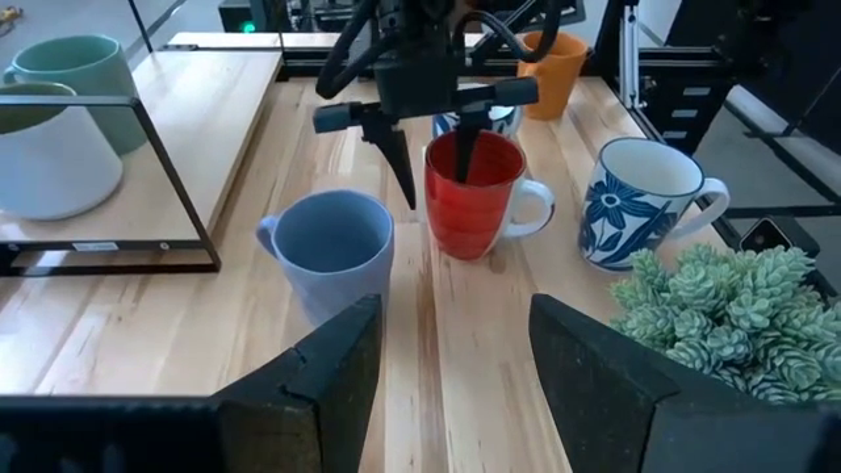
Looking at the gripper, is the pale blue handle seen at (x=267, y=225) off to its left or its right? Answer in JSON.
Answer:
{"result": "left"}
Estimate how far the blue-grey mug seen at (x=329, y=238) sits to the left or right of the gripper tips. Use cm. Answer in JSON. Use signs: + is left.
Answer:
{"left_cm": 9.2}
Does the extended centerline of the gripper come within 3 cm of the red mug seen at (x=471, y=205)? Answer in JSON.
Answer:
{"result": false}
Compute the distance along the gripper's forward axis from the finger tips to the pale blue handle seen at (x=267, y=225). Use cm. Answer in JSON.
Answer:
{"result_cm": 22.4}
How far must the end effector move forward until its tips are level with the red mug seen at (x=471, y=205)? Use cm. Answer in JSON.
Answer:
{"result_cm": 25.0}
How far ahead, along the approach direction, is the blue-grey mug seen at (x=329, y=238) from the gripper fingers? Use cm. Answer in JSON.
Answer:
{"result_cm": 24.6}
